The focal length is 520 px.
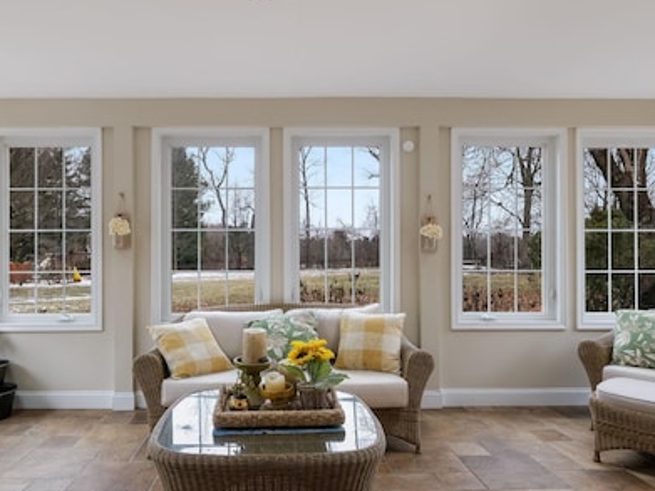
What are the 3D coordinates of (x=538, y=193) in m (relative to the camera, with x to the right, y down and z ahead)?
(1.74, -0.43, 4.60)

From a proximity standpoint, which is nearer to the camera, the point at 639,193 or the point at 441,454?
the point at 441,454

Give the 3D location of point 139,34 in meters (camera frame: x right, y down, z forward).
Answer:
(-1.24, -1.39, 3.38)

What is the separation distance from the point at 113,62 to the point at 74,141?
86 centimetres

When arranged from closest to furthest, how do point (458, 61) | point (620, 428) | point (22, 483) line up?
point (22, 483) < point (620, 428) < point (458, 61)

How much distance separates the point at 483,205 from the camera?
179 inches

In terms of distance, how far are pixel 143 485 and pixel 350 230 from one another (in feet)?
8.34

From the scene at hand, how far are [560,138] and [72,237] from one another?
4.07 m

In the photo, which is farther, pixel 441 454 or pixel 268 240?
pixel 268 240

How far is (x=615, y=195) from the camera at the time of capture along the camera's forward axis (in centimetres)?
466

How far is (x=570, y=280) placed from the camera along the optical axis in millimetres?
4472

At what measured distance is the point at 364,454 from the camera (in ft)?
6.21

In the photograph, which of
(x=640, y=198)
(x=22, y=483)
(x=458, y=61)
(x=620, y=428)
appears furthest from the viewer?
(x=640, y=198)

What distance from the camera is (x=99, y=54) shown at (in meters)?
3.53

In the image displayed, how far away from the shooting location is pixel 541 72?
13.4ft

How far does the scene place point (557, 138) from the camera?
4533 millimetres

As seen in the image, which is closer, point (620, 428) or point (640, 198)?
point (620, 428)

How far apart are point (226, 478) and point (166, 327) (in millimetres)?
1785

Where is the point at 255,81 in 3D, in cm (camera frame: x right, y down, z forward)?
(-56, -124, 397)

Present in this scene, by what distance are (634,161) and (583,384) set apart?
6.24 feet

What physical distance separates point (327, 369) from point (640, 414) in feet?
6.18

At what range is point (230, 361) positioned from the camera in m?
3.59

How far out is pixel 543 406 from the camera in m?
4.36
